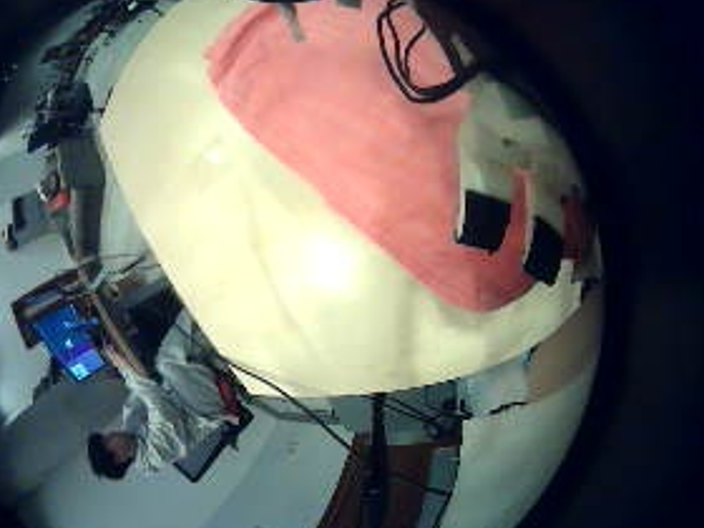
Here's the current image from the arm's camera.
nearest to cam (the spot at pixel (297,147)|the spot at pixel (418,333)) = spot at pixel (297,147)
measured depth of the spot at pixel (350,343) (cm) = 21.3
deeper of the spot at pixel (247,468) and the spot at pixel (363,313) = spot at pixel (247,468)
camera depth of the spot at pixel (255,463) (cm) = 94.3
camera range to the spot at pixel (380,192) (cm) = 16.0
